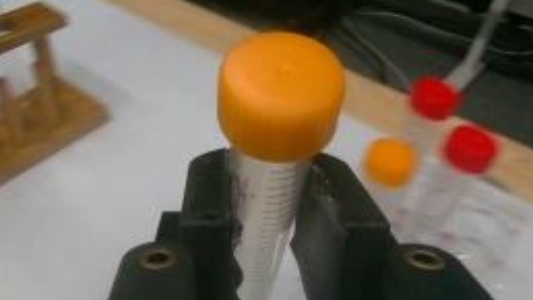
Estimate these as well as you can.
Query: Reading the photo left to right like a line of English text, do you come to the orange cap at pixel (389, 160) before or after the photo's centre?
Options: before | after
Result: after
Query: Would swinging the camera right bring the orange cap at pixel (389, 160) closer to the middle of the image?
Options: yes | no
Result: yes
